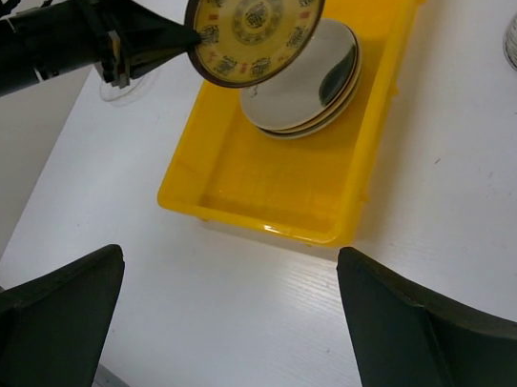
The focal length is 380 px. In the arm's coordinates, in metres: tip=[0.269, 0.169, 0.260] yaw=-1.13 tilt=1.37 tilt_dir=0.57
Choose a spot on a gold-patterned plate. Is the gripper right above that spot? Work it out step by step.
Gold-patterned plate: pixel (255, 25)
Going straight down, the gripper lands at: (386, 330)
Error right in the picture ~ -0.043 m
Error up in the picture ~ 0.272 m
Picture right, in the arm's axes = (cos(yaw), sin(yaw)) = (cos(-1.13), sin(-1.13)) = (0.427, -0.904)
Picture up, in the arm's axes = (-sin(yaw), cos(yaw)) = (0.904, 0.427)
Move = error right * picture right + error up * picture up = -0.043 * (0.427, -0.904) + 0.272 * (0.904, 0.427) = (0.228, 0.155) m
Goal = tip + move = (0.269, 0.169) + (0.228, 0.155) = (0.497, 0.324) m
Length of the move = sqrt(0.228**2 + 0.155**2) = 0.276 m
Lined up (within 0.02 m)? 0.276 >= 0.02, so no
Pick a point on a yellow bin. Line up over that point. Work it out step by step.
Yellow bin: pixel (299, 189)
Going straight down, the gripper lands at: (386, 330)
Error right in the picture ~ -0.070 m
Error up in the picture ~ 0.161 m
Picture right, in the arm's axes = (cos(yaw), sin(yaw)) = (cos(-1.13), sin(-1.13)) = (0.427, -0.904)
Picture up, in the arm's axes = (-sin(yaw), cos(yaw)) = (0.904, 0.427)
Move = error right * picture right + error up * picture up = -0.070 * (0.427, -0.904) + 0.161 * (0.904, 0.427) = (0.116, 0.132) m
Goal = tip + move = (0.269, 0.169) + (0.116, 0.132) = (0.385, 0.301) m
Length of the move = sqrt(0.116**2 + 0.132**2) = 0.176 m
Lined up before the move (within 0.02 m)? 0.176 >= 0.02, so no
